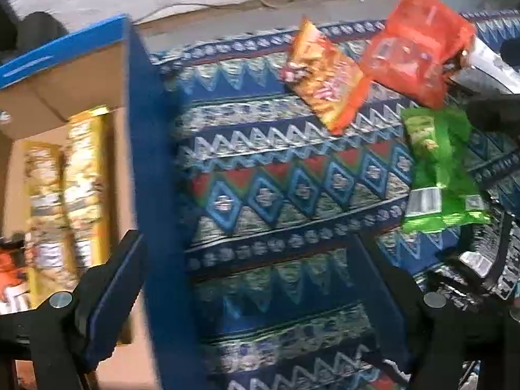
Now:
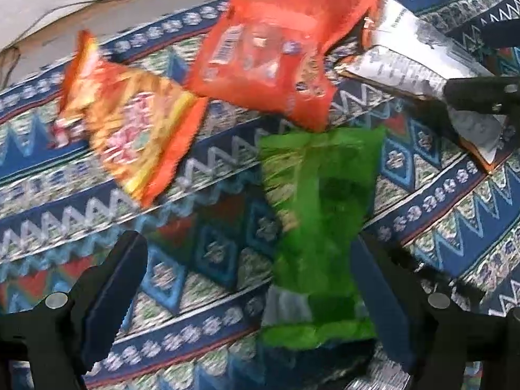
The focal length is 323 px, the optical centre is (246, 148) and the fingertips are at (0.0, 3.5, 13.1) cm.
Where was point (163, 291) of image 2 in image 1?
[338, 193]
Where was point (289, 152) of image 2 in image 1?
[423, 115]
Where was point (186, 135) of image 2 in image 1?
[360, 96]
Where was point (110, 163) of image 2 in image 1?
[321, 99]
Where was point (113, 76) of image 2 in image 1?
[329, 46]
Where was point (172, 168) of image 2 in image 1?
[352, 114]
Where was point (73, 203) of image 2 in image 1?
[277, 125]
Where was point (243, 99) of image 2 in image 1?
[394, 82]
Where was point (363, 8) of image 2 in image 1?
[462, 41]
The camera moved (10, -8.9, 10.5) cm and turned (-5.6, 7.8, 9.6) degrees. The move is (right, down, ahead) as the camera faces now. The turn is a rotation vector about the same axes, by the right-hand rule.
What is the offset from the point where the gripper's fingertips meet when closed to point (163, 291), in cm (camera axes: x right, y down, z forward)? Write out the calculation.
In image 1: (338, 193)
Lens distortion: too large to triangulate
Depth by eye ~ 18.4 cm
Right of the camera ~ -5.2 cm
Down from the camera ~ 9.0 cm
Offset = (right, down, depth) - fingertips = (-5.2, 9.0, 18.4) - (0.0, 3.5, 13.1) = (-5.2, 5.5, 5.3) cm
Would closing now pinch that exact spot? no
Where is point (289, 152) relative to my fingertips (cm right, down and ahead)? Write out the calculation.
In image 1: (423, 115)
Lens distortion: too large to triangulate
Depth by eye ~ 19.6 cm
Right of the camera = (x - centre x) * depth / focal length = (289 - 246) * 19.6 / 323 = 2.6 cm
Down from the camera = (y - centre y) * depth / focal length = (152 - 148) * 19.6 / 323 = 0.2 cm
Offset = (right, down, depth) - fingertips = (2.6, 0.2, 19.6) - (0.0, 3.5, 13.1) = (2.6, -3.3, 6.5) cm
Would closing now pinch that exact spot? no
